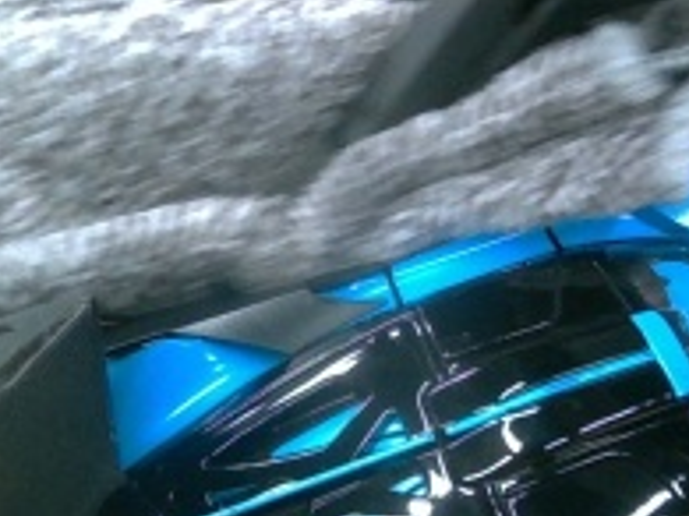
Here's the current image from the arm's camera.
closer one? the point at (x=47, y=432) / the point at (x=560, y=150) the point at (x=47, y=432)
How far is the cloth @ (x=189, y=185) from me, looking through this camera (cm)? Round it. 11 cm
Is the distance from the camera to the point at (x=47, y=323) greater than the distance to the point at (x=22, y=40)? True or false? false
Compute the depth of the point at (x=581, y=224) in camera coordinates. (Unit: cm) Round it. 11 cm
